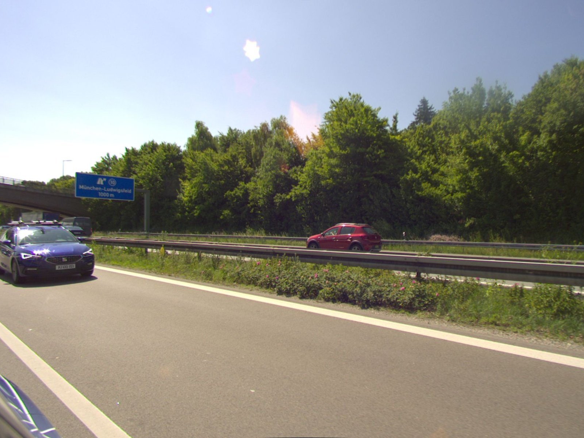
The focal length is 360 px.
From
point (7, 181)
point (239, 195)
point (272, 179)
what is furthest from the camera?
point (7, 181)

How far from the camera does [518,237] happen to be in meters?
25.1

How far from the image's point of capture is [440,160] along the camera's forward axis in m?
36.0

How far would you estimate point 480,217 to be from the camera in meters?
28.1

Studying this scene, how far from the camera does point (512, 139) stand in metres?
25.6

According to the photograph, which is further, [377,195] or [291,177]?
[291,177]

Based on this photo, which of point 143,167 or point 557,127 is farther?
point 143,167

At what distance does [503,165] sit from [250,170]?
3419 cm

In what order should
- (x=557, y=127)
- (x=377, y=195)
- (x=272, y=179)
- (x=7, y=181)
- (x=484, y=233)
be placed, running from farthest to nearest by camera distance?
1. (x=7, y=181)
2. (x=272, y=179)
3. (x=377, y=195)
4. (x=484, y=233)
5. (x=557, y=127)

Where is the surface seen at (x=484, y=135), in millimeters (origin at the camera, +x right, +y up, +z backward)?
(14640, 6140, -27139)

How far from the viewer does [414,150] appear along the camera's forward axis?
35402mm

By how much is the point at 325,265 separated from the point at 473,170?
89.6 feet

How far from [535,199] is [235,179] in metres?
37.0

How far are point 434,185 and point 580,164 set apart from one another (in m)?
10.3

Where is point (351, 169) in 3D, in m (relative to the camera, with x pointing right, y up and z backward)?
(5.51, 4.42, -33.27)

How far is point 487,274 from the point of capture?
603 cm

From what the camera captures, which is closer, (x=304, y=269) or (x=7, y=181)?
(x=304, y=269)

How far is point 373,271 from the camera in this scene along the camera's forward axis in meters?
7.95

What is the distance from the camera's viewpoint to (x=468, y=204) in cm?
2739

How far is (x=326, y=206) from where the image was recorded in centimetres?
3763

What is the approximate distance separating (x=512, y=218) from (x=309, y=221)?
61.3 feet

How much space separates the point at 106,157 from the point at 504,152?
2933 inches

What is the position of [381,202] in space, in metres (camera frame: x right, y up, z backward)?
(8.05, 1.48, -32.55)
